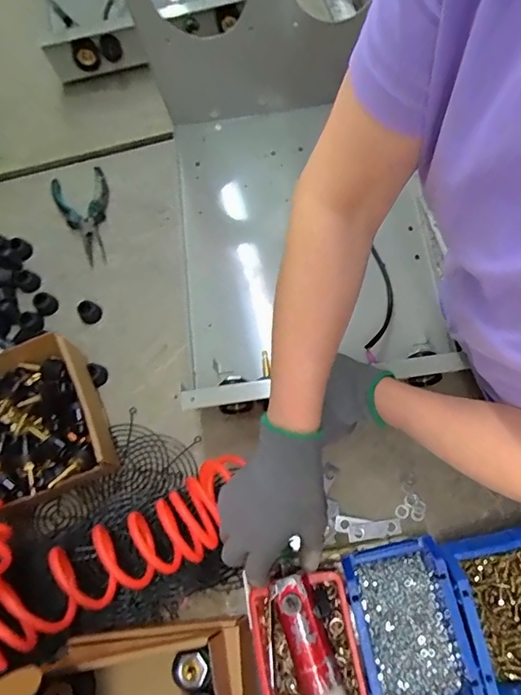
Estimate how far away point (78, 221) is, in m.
0.67
